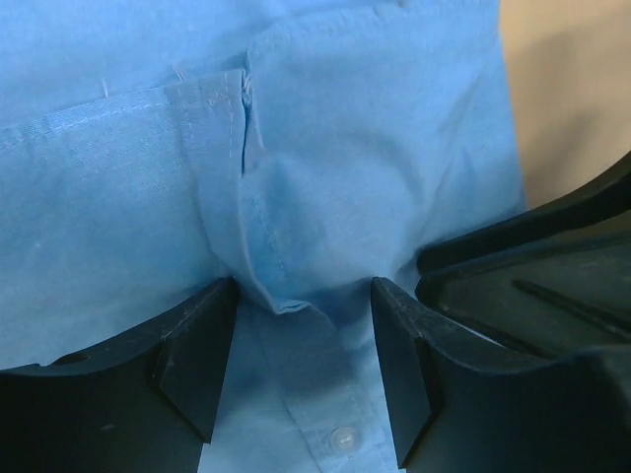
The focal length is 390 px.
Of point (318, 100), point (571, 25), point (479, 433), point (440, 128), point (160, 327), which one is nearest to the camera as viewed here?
point (479, 433)

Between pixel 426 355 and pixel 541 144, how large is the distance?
16.3 cm

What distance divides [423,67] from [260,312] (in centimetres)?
11.3

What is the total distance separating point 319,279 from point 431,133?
0.239 feet

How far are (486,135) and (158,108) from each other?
0.13m

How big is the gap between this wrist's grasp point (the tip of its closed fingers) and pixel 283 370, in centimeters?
3.5

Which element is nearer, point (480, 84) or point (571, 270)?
point (571, 270)

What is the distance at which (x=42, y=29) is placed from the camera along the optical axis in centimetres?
10.9

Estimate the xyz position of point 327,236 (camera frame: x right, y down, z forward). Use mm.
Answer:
(4, -2, 143)

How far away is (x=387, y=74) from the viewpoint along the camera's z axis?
0.14 meters

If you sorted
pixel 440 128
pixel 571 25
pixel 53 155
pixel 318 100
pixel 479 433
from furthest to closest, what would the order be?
pixel 571 25 → pixel 440 128 → pixel 318 100 → pixel 53 155 → pixel 479 433

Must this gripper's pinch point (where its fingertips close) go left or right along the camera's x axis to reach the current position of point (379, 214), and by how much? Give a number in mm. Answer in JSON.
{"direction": "right", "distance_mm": 30}

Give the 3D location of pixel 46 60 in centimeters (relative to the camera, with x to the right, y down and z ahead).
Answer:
(-7.8, -5.2, 11.0)

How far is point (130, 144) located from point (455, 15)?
0.13 meters

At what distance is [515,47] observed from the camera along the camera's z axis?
0.18m

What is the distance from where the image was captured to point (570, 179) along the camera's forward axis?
7.93 inches

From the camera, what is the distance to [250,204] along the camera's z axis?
13.5cm

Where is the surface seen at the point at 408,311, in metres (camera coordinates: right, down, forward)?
(0.024, 0.019, 0.103)

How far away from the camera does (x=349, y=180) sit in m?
0.14

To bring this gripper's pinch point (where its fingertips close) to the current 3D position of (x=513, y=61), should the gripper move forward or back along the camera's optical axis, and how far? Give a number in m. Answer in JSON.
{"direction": "forward", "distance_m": 0.029}

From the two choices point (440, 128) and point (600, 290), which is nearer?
point (600, 290)

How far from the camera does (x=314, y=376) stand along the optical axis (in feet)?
0.50

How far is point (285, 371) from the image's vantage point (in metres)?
0.15

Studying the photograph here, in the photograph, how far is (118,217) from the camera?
12.3 centimetres

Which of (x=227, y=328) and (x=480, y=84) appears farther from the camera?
(x=480, y=84)

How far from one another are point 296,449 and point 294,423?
12mm

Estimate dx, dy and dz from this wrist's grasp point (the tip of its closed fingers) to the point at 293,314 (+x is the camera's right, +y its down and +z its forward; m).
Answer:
(-0.004, 0.012, 0.000)
